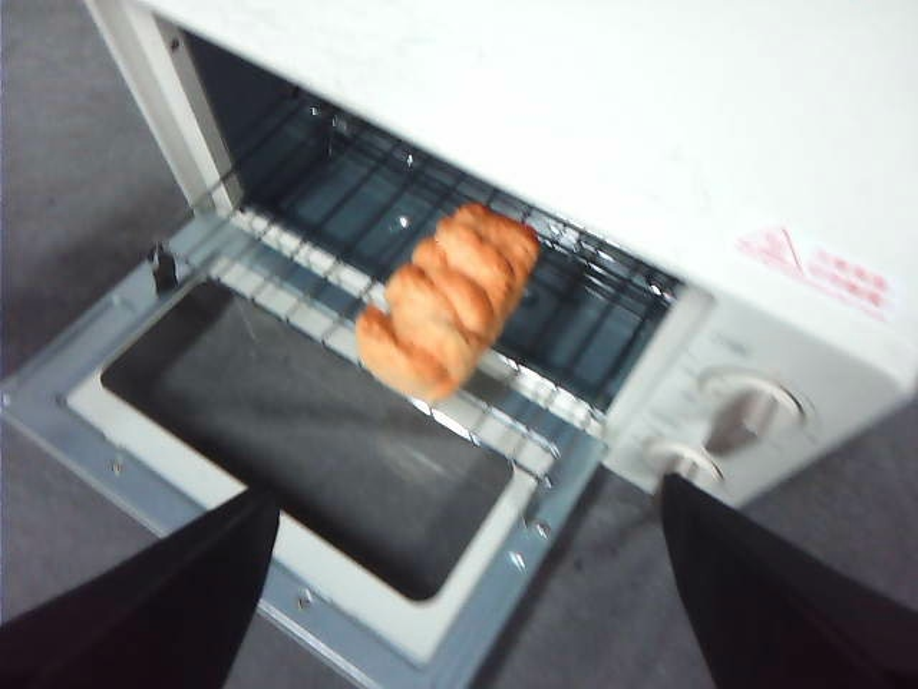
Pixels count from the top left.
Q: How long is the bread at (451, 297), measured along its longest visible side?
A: 102 millimeters
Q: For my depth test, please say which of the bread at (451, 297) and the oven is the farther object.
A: the bread
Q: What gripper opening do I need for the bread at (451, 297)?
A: 54 millimeters
